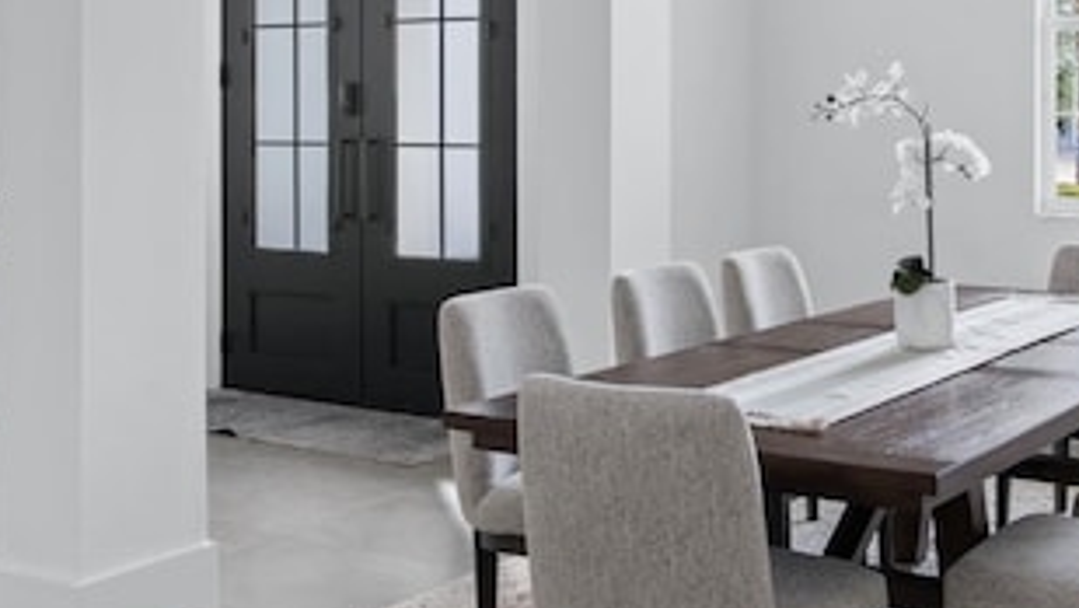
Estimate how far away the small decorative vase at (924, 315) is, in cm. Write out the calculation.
Opposite edges: (929, 280), (929, 351)
Actual size ≈ 16.4 cm
Apparent size = 351 - 280 = 71 px
Focal length ≈ 1660 px
Depth = focal length × actual size / apparent size = 1660 × 16.4 / 71 = 383.4 cm
